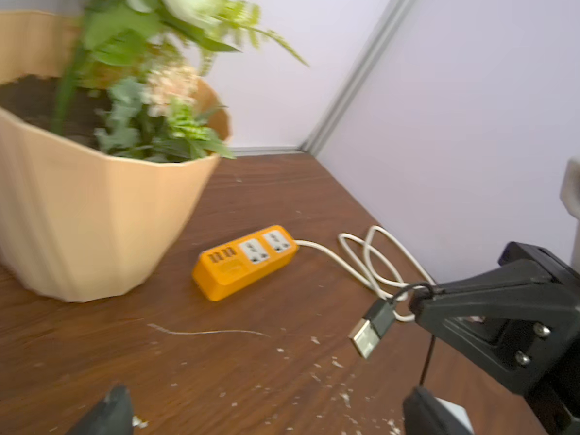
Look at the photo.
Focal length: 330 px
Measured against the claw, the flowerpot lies left.
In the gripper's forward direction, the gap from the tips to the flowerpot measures 13.4 cm.
